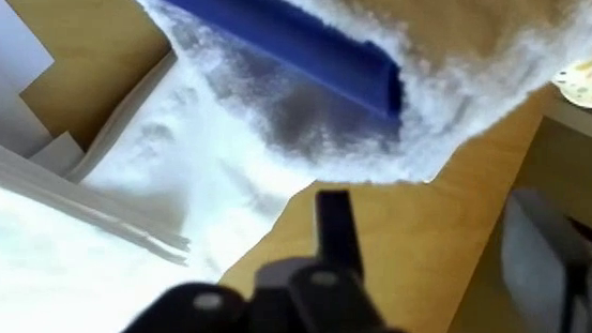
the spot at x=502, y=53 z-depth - 16 centimeters
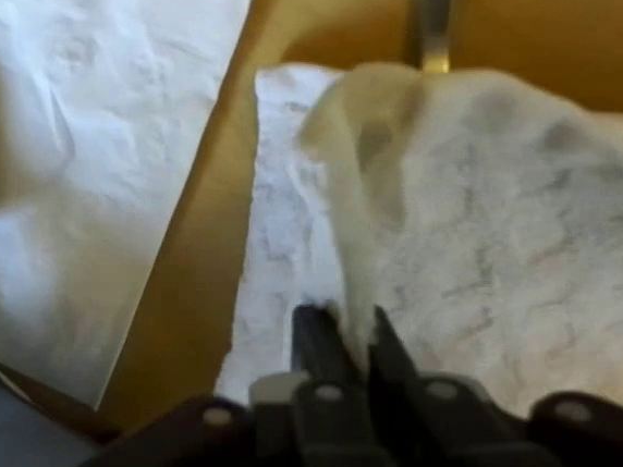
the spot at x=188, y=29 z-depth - 22 centimeters
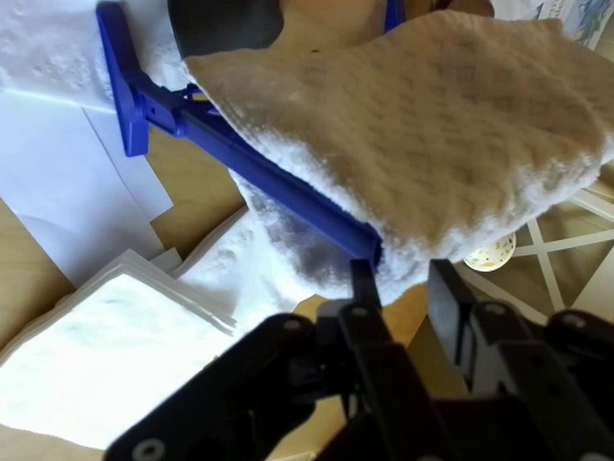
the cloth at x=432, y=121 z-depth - 22 centimeters
